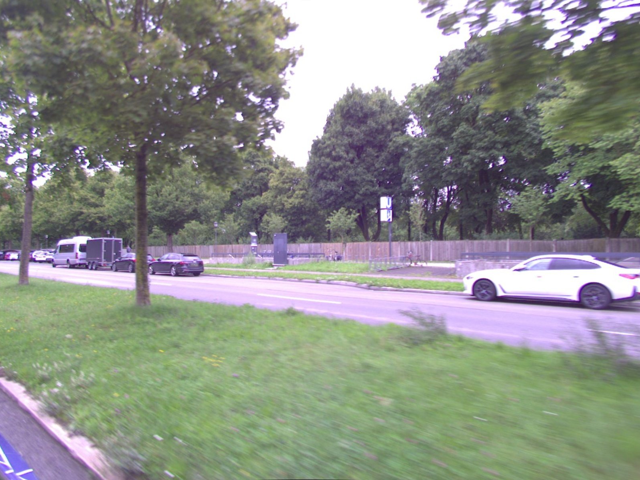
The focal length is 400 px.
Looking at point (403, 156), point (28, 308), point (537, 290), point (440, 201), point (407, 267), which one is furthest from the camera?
point (440, 201)

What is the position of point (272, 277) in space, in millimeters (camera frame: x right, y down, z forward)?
(-2594, 1961, 21683)

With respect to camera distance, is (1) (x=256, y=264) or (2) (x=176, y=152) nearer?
(2) (x=176, y=152)

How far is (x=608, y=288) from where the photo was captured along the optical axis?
423 inches

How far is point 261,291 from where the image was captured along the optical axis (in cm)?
1442

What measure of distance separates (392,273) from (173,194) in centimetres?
2355

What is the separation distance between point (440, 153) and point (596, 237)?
42.7 ft

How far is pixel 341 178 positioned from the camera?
4137 cm

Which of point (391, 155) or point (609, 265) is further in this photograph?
point (391, 155)

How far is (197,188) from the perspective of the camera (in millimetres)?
38328

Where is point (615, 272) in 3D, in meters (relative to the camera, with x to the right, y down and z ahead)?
(7.76, 0.83, 10.70)

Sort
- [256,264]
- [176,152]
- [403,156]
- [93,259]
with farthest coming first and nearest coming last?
[403,156], [93,259], [256,264], [176,152]

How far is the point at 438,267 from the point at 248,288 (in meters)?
13.1

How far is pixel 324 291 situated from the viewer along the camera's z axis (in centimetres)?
1466

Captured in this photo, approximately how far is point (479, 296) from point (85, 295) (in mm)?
11602

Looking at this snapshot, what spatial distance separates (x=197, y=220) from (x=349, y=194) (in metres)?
15.7

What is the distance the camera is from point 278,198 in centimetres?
4854

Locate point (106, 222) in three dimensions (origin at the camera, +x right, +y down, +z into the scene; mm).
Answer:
(-26339, -2094, 48415)

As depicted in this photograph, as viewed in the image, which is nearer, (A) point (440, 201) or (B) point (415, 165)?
(B) point (415, 165)

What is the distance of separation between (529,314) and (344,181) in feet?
109

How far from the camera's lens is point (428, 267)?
2448 cm

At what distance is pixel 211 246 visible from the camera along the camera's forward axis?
54.5 metres

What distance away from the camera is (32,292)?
11229 millimetres
